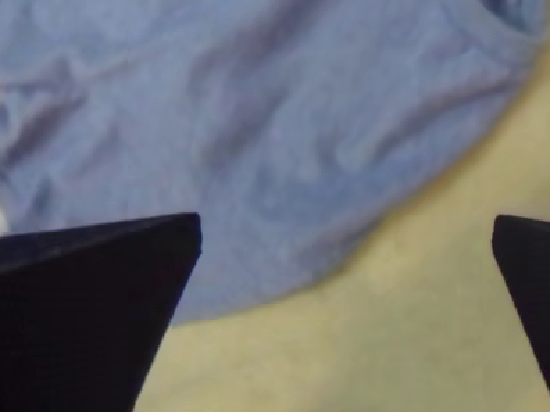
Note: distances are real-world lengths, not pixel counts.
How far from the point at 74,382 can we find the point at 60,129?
0.22 meters

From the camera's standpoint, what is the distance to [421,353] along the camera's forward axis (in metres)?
0.22

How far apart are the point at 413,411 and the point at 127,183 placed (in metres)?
0.19

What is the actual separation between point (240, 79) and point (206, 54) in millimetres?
22

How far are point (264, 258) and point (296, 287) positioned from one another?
2.1 centimetres

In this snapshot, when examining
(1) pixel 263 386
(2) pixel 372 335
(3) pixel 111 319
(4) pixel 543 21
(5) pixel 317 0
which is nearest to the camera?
(3) pixel 111 319

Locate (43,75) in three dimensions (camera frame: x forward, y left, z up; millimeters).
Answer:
(257, 142, 70)

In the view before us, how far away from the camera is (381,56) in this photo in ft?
0.64

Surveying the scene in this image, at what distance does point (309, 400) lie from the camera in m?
0.24

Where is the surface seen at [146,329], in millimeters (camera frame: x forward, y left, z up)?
(89, 25, -25)

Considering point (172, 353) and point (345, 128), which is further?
point (172, 353)

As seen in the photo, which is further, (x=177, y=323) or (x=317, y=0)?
(x=177, y=323)

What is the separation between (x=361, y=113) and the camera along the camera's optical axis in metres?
0.20

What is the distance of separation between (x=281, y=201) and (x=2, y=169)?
0.20 m

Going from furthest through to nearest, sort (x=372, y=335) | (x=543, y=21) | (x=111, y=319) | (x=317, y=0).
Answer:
1. (x=372, y=335)
2. (x=317, y=0)
3. (x=543, y=21)
4. (x=111, y=319)

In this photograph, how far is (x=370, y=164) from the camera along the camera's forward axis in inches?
8.16

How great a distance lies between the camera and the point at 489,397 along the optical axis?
213 mm

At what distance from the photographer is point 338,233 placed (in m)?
0.22

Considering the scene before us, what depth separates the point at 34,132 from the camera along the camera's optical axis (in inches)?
10.50

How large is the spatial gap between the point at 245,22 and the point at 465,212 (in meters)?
0.13

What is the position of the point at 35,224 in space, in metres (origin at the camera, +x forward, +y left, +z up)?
(0.280, 0.154, -0.018)

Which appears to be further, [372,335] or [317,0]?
[372,335]

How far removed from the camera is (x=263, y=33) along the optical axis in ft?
0.69
